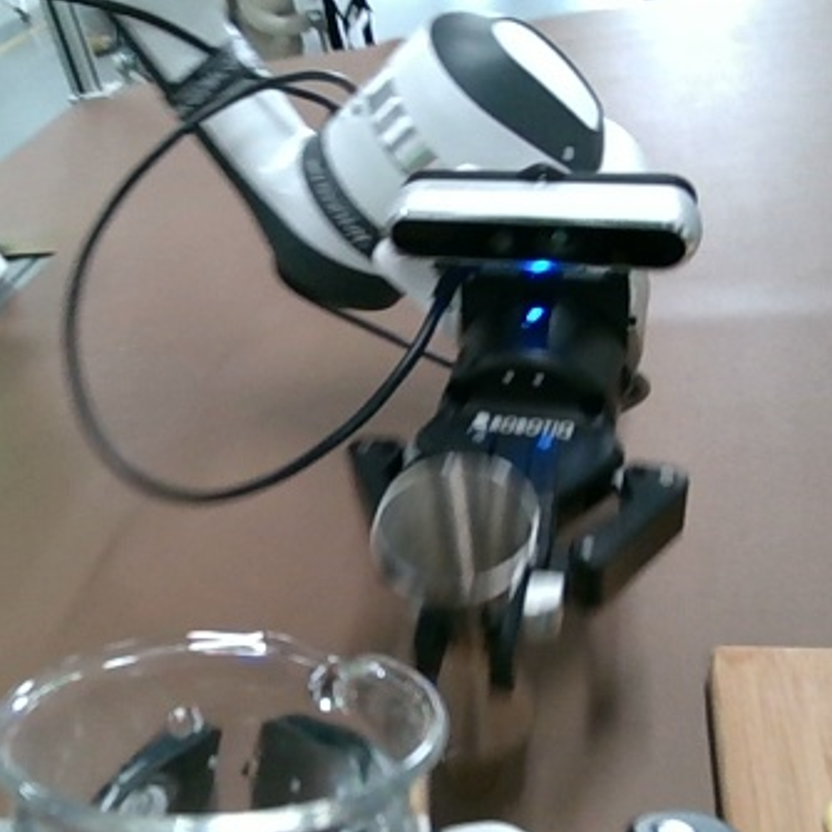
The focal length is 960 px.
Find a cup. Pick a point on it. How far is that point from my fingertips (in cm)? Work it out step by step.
Where the fingertips would meet: at (260, 771), depth: about 16.4 cm
Cup: at (214, 788), depth: about 13.3 cm
Forward = object depth - fingertip depth = 13.3 - 16.4 = -3.1 cm
Right of the fingertips: about -0.4 cm
Down from the fingertips: about -0.9 cm
Straight-line distance = sqrt(forward^2 + right^2 + down^2) = sqrt((-3.1)^2 + (-0.4)^2 + (-0.9)^2) = 3.3 cm
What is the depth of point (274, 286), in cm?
79.5
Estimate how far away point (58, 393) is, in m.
0.731
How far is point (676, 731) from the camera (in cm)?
38.9
